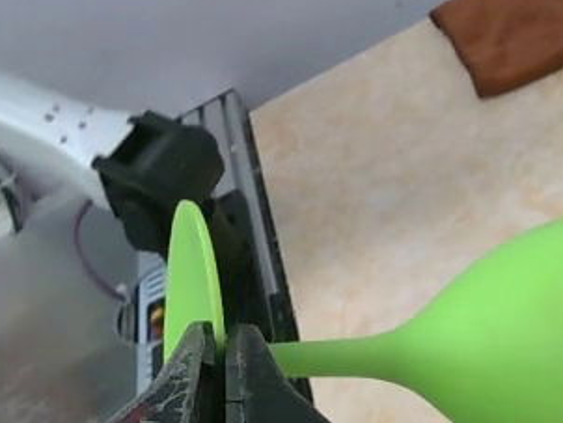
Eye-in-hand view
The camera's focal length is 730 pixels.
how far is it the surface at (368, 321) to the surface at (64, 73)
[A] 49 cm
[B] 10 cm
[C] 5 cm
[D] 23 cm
A
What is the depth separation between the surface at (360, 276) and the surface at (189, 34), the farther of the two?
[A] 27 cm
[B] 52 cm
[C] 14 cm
A
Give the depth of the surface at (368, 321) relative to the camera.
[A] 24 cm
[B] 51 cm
B
